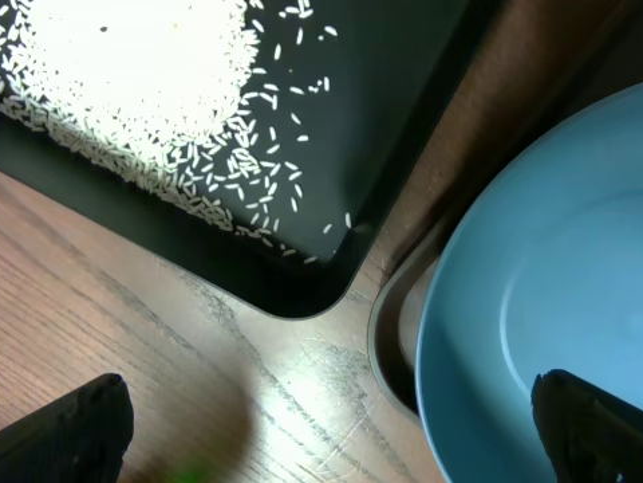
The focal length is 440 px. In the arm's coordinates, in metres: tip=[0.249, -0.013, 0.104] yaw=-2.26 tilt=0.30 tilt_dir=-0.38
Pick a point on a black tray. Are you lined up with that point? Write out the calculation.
Black tray: pixel (395, 59)
Going straight down, the gripper lands at: (344, 292)
Offset right in the picture ≈ 0.019 m
Offset up in the picture ≈ 0.095 m
Picture right, in the arm's axes = (cos(yaw), sin(yaw)) = (cos(-2.26), sin(-2.26)) = (-0.636, -0.772)
Picture up, in the arm's axes = (-sin(yaw), cos(yaw)) = (0.772, -0.636)
Move = offset right × picture right + offset up × picture up = 0.019 × (-0.636, -0.772) + 0.095 × (0.772, -0.636) = (0.061, -0.075) m
Target = tip + move = (0.249, -0.013) + (0.061, -0.075) = (0.310, -0.088) m
Length of the move = √(0.061² + (-0.075)²) = 0.097 m
Lined up (within 0.02 m)? 0.097 ≥ 0.02, so no
